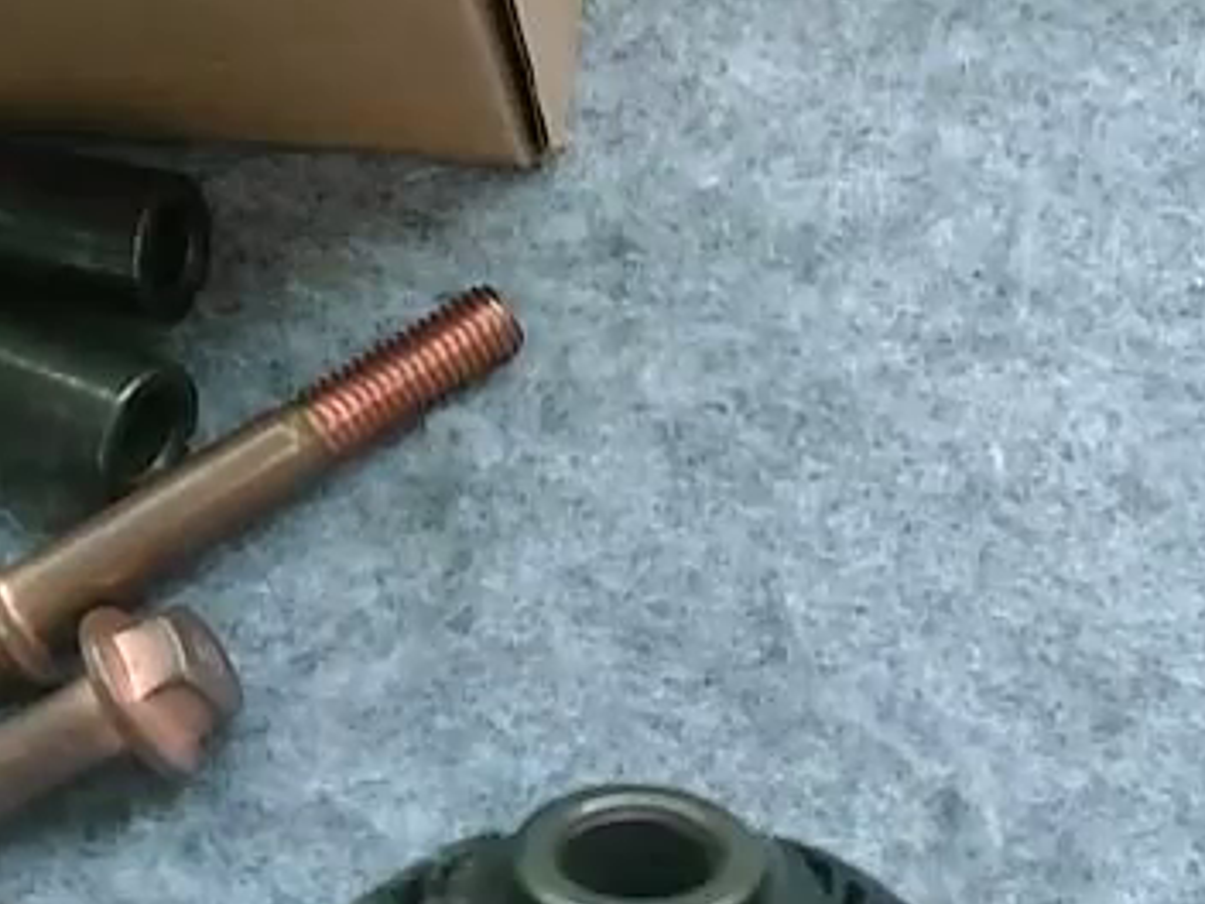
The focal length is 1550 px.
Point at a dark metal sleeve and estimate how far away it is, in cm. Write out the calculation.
Location: (114, 231)
Opposite edges: (30, 274), (55, 149)
Size in pixels = sqrt((55 - 30)^2 + (274 - 149)^2) = 127 px
Physical size: about 1.5 cm
Distance = focal length * physical size / size in pixels = 1550 * 1.5 / 127 = 18.3 cm
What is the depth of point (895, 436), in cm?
18.5
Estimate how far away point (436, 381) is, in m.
0.184
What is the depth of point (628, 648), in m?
0.179
